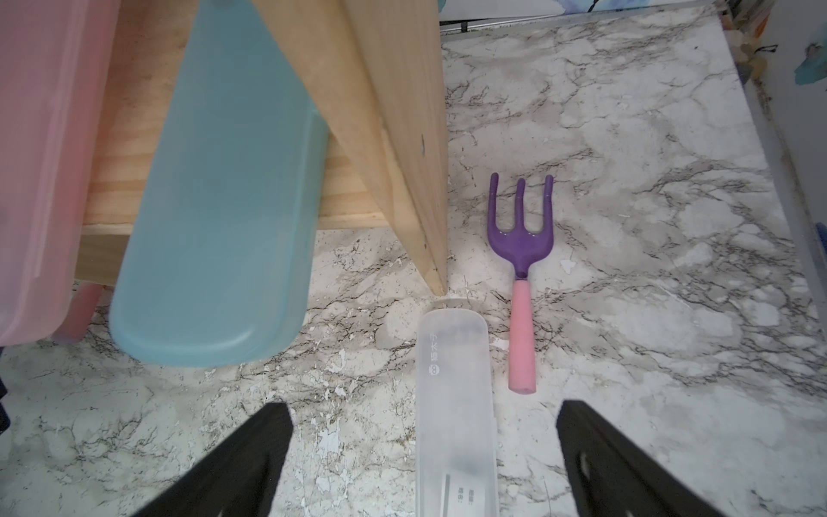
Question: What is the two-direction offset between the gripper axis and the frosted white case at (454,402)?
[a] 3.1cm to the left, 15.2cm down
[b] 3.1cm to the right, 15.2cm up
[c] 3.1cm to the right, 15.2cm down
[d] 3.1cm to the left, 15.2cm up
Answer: [c]

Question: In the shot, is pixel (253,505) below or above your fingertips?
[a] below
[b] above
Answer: [a]

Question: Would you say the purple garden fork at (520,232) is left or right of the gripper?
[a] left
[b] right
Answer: [b]

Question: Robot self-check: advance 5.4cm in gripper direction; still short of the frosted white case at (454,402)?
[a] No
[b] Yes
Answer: [b]

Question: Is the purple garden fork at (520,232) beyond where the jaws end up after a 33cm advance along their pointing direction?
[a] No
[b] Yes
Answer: [a]

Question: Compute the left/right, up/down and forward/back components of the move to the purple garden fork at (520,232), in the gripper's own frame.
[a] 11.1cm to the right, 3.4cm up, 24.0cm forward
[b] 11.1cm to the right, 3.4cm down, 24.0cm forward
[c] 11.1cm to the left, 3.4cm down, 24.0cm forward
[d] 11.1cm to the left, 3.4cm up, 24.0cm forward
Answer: [b]

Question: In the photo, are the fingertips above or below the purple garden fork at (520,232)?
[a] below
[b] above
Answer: [a]

